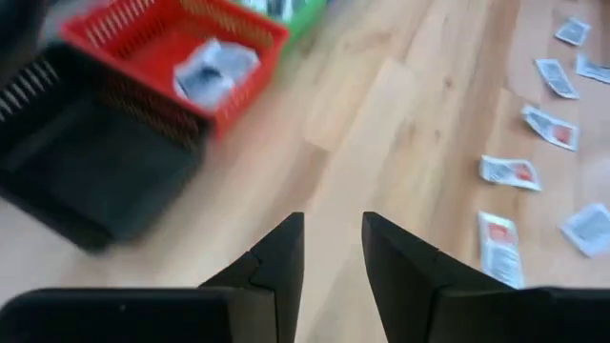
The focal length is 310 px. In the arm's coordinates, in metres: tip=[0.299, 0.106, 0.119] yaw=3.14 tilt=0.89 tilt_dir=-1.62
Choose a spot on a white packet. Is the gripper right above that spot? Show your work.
White packet: pixel (507, 171)
Where the gripper would land: (310, 293)
Offset right in the image ≈ 0.188 m
Offset up in the image ≈ 0.111 m
Image right, in the arm's axes = (cos(yaw), sin(yaw)) = (cos(3.14), sin(3.14)) = (-1.000, 0.002)
Image up, in the arm's axes = (-sin(yaw), cos(yaw)) = (-0.002, -1.000)
Move = offset right × image right + offset up × image up = 0.188 × (-1.000, 0.002) + 0.111 × (-0.002, -1.000) = (-0.188, -0.111) m
Goal = tip + move = (0.299, 0.106) + (-0.188, -0.111) = (0.111, -0.005) m
Length of the move = √((-0.188)² + (-0.111)²) = 0.218 m
Lined up (within 0.02 m)? 0.218 ≥ 0.02, so no
